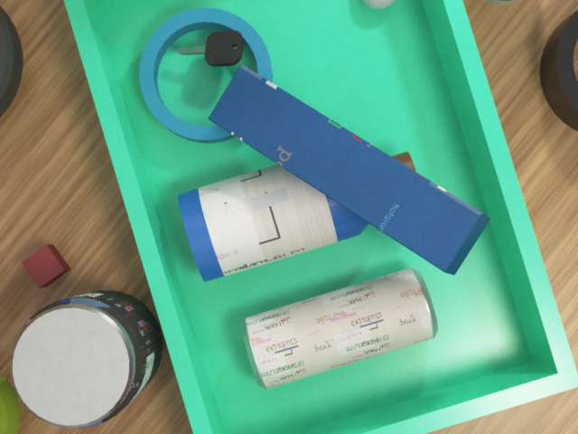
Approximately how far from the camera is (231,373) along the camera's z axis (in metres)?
0.770

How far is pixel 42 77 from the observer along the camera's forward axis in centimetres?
77.9

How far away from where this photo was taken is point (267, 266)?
77.2cm

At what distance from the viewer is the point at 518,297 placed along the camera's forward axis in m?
0.752

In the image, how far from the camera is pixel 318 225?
2.337ft

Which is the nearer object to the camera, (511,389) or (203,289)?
(511,389)

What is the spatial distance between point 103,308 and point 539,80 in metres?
0.367

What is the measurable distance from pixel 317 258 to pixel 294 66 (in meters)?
0.145

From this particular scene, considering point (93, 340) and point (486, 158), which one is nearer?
point (93, 340)

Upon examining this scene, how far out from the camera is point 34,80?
2.554ft

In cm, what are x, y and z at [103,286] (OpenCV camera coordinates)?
(-13.9, 5.2, 77.5)

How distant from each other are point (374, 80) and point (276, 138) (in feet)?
0.416

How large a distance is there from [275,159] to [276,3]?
154 mm

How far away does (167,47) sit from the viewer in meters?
0.773

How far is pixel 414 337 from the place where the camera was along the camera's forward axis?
2.386 ft

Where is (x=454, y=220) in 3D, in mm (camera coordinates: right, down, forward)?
(103, 2, 641)

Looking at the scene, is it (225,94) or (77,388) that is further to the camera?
(225,94)
